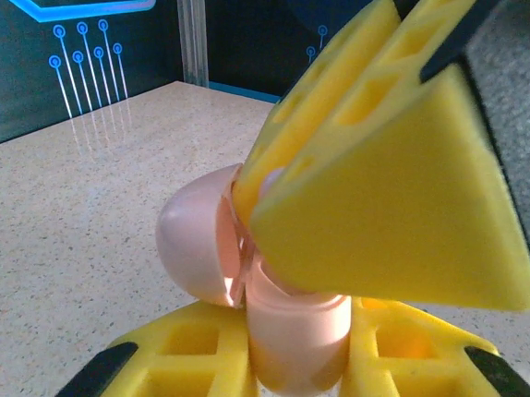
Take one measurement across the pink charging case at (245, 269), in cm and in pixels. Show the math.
True span ≈ 4.7 cm
Endpoints: (180, 190), (337, 381)
Span in pixels = √((337 - 180)² + (381 - 190)²) = 247 px
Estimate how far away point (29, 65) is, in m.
0.48
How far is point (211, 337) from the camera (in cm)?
6.8
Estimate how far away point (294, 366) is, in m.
0.06
